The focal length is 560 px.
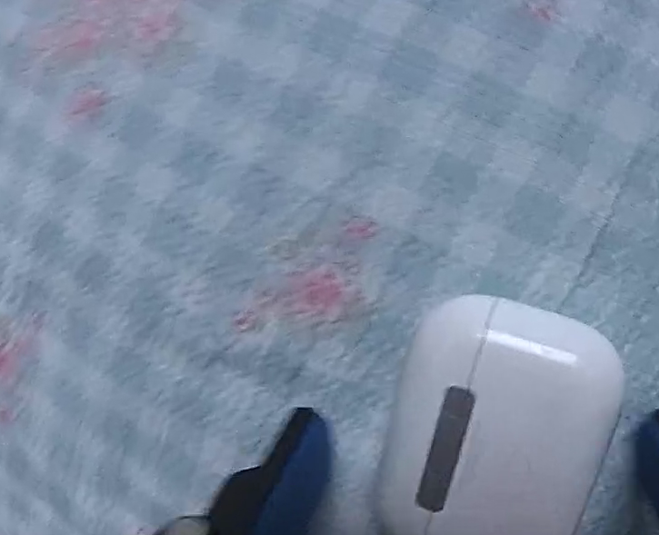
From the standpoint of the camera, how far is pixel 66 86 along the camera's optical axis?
11.9 cm

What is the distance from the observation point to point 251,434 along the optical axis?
0.108 metres

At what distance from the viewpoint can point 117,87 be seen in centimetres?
11.5

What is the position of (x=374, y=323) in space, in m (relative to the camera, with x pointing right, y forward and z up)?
(0.008, 0.101, -0.010)

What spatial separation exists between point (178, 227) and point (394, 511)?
6.8 cm

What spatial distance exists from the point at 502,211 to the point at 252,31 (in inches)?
2.44

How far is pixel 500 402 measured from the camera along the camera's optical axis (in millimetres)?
88

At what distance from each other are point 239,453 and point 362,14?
0.090 m

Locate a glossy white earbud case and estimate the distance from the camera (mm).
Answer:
[503, 439], 87 mm

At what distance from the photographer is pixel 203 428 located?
11.0 centimetres

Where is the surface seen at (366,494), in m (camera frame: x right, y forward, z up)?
(0.006, 0.106, -0.045)

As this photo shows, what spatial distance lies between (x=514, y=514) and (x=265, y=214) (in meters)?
0.071

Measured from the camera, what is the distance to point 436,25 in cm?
9.8

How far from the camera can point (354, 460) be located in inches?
4.15

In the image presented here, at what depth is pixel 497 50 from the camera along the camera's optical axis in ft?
0.312
